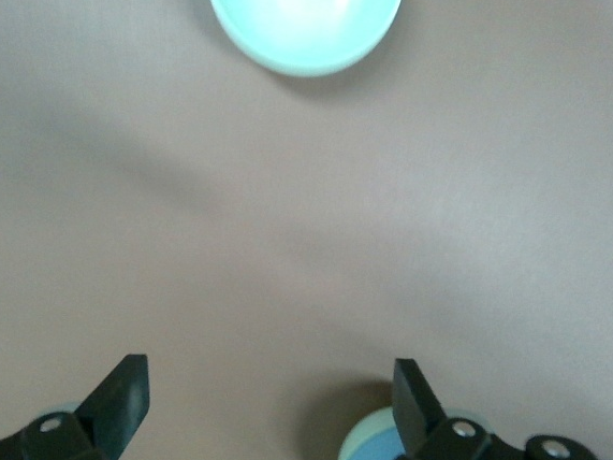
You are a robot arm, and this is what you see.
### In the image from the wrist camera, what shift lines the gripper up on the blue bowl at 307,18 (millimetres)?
18 mm right / 206 mm up

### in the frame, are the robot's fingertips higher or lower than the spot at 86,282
lower

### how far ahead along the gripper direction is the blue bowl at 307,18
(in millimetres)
176 mm

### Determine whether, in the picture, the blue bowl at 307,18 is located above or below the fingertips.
above

